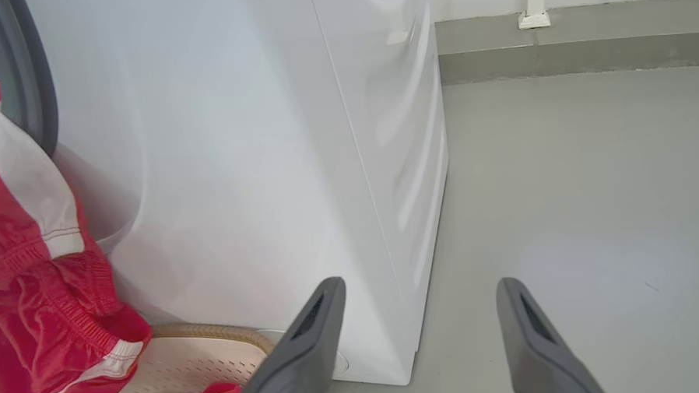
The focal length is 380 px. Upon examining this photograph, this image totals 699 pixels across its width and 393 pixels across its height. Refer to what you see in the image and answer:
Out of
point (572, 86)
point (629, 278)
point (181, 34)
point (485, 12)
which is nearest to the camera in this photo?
point (181, 34)

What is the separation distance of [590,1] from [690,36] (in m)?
0.356

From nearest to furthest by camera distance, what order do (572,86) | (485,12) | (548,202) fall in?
(548,202) < (572,86) < (485,12)

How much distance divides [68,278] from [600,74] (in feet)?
3.450

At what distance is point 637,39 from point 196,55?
98.9cm

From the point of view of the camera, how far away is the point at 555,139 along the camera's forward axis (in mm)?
727

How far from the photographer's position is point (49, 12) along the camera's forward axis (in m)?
0.228

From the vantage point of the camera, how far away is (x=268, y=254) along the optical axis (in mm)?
287

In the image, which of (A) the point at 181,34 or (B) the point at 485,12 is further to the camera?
(B) the point at 485,12

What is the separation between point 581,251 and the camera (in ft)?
1.650

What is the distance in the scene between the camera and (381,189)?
318mm

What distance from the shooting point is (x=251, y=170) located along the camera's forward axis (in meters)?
0.237

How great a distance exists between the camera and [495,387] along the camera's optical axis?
1.283 feet

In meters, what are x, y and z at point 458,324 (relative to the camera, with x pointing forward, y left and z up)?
(0.469, -0.139, -0.166)

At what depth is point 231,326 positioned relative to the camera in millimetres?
377

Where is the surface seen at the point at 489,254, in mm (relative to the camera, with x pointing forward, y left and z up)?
(547, -207, -85)

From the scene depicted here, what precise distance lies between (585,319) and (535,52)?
2.339 feet

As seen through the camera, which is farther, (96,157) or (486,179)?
(486,179)

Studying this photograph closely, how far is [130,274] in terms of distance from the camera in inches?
13.82

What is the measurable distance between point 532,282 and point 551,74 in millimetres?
643

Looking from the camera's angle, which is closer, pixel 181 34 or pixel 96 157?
pixel 181 34

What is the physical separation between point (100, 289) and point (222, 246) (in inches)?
5.29

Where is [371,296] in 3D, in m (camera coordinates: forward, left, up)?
(0.297, -0.017, -0.079)
